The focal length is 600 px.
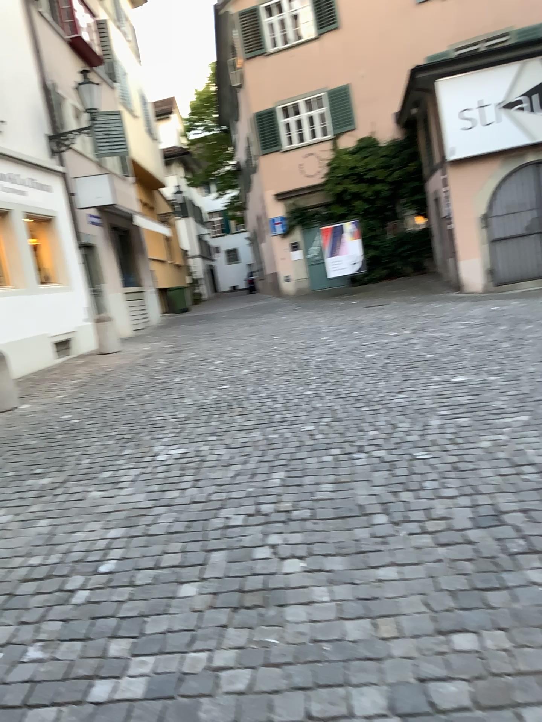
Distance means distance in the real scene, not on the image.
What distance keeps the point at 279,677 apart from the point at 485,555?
0.99 meters

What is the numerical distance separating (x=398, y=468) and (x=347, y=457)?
1.30ft

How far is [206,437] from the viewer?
4.56 meters

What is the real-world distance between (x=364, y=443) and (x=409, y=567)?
62.4 inches

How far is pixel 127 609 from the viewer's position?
2.35 metres

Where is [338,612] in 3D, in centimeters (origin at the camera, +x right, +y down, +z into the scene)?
(25, 93, 216)

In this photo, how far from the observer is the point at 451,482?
3.10 metres

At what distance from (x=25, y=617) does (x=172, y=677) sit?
31.2 inches

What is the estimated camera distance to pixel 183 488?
3541mm

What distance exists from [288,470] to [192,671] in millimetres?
1736

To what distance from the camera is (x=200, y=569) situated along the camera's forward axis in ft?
8.44

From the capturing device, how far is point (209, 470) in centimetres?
379

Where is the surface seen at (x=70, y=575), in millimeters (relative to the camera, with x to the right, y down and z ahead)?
(-882, 986, 2662)

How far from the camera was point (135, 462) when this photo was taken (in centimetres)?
413

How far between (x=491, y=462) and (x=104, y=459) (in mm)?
2589

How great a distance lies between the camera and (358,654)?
6.32 feet

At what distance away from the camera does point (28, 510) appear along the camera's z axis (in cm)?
348

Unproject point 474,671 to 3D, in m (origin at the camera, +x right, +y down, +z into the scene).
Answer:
(0.61, 0.95, 1.79)
